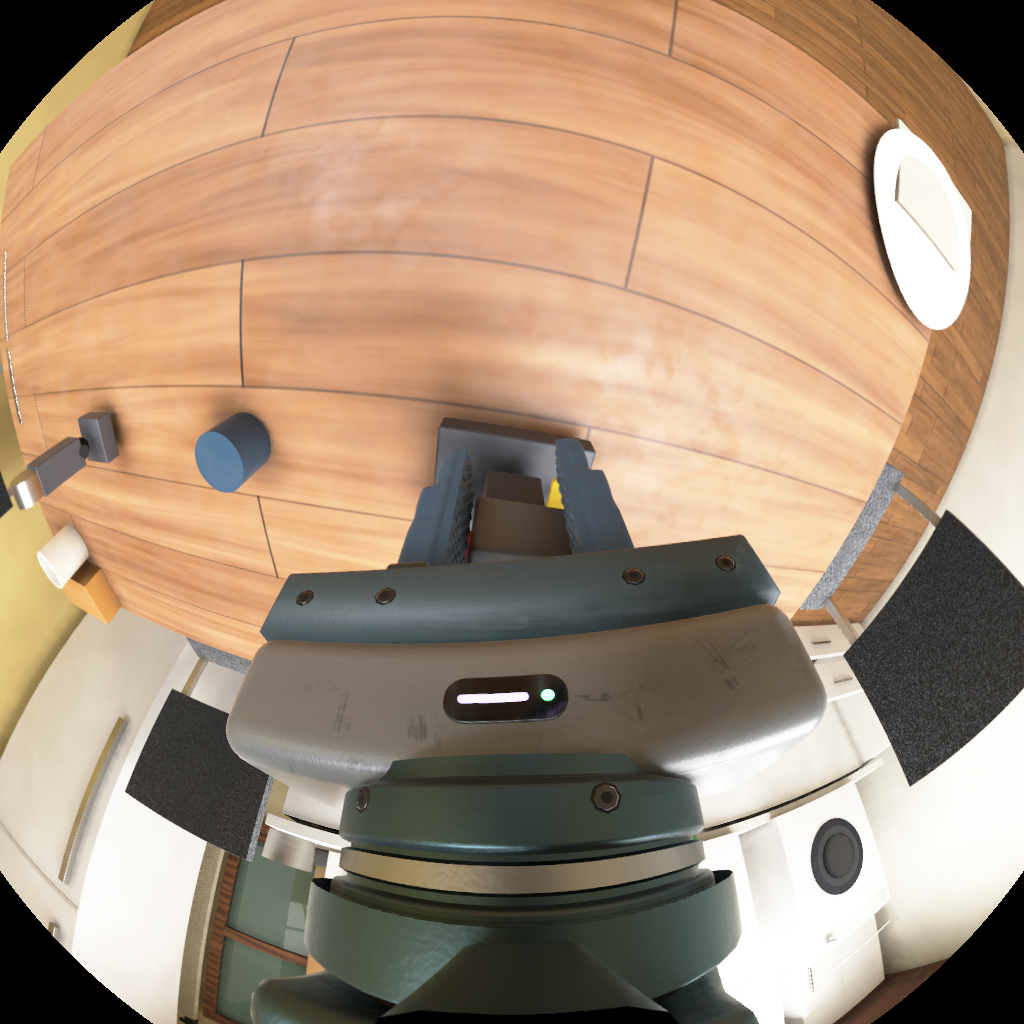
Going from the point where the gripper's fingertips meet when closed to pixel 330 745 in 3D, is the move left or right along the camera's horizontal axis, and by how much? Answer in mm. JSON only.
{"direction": "left", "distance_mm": 29}

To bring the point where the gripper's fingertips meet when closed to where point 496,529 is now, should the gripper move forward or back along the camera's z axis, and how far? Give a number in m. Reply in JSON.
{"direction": "back", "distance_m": 0.028}

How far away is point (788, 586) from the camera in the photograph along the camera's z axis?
1.273ft

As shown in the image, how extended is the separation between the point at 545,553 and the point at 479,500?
38 millimetres

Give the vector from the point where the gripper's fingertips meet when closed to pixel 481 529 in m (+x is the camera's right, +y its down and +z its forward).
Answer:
(-0.012, 0.027, -0.029)

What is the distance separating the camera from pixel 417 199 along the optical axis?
18.8 cm

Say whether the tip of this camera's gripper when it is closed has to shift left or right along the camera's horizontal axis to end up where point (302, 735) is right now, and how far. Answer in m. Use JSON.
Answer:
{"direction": "left", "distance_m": 0.035}

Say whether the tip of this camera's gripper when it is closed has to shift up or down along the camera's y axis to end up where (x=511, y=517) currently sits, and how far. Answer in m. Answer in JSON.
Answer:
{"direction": "down", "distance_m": 0.023}

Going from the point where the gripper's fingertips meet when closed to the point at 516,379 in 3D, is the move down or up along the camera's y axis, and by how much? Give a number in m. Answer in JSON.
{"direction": "up", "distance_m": 0.075}

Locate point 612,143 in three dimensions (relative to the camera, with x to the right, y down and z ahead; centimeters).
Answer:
(6.9, -25.2, 16.3)

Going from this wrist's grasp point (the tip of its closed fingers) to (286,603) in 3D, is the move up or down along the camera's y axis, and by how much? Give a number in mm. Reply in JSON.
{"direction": "down", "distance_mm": 42}

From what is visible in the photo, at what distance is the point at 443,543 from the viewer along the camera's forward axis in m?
0.107

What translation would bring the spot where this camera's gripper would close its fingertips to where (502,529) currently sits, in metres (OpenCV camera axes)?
(-0.004, 0.027, -0.027)

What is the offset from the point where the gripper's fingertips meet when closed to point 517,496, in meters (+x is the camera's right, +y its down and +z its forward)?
(0.002, 0.012, 0.058)

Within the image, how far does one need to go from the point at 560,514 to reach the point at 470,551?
0.145 ft

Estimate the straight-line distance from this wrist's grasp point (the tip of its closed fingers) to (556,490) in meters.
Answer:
0.049

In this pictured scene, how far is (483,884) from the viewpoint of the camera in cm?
2.6

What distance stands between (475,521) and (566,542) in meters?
0.034

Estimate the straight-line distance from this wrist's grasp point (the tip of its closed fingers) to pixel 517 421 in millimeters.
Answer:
127

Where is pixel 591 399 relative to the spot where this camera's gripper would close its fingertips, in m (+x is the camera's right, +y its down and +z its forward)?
(0.059, -0.063, 0.108)
